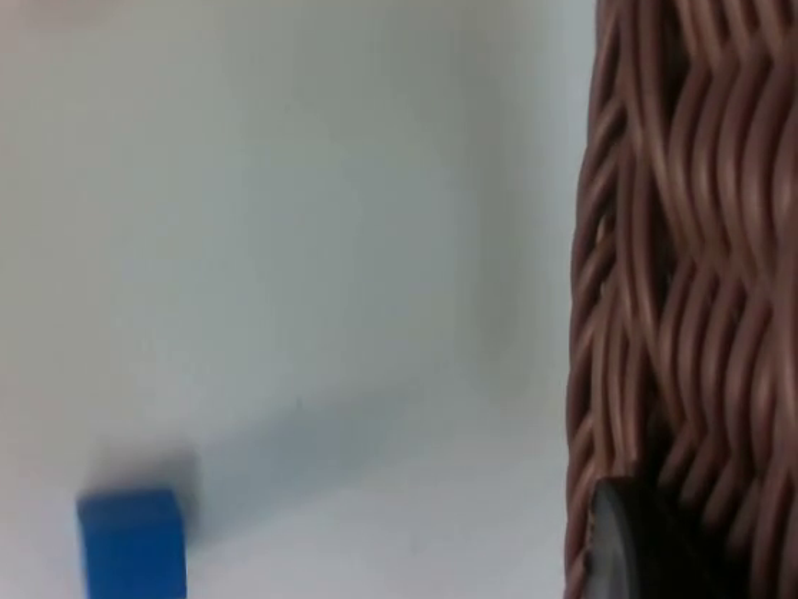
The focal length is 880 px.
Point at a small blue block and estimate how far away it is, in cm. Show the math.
Position in the image: (133, 539)
Endpoints: (83, 557), (184, 546)
Apparent span = sqrt((184 - 83)^2 + (557 - 546)^2) = 102 px
Real span: about 2.9 cm
Distance = focal length * real span / apparent span = 880 * 2.9 / 102 = 25.0 cm
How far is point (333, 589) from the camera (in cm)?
31.8
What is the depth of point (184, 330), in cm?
28.8
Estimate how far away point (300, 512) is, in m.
0.310
